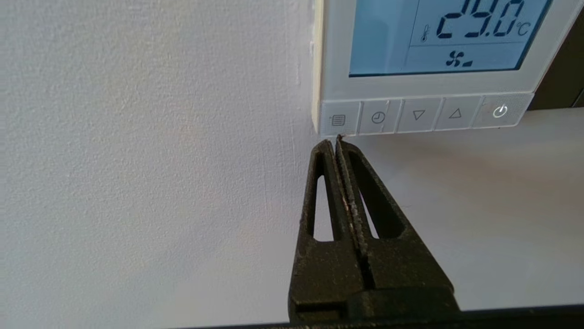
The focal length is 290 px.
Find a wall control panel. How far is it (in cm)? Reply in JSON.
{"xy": [429, 86], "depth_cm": 11.0}
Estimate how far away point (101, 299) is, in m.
0.20
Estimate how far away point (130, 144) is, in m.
0.13
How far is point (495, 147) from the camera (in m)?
0.15
